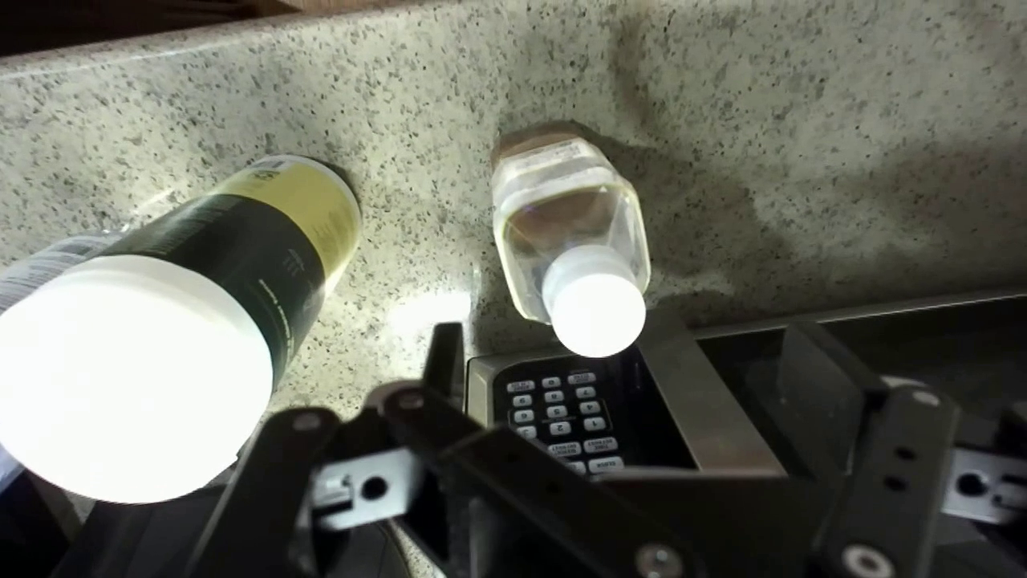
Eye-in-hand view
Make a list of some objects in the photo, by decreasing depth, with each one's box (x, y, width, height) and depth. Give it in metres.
clear plastic bottle: [0, 232, 121, 260]; 0.299 m
black and yellow canister: [103, 155, 258, 229]; 0.266 m
clear plastic bottle: [492, 125, 159, 232]; 0.216 m

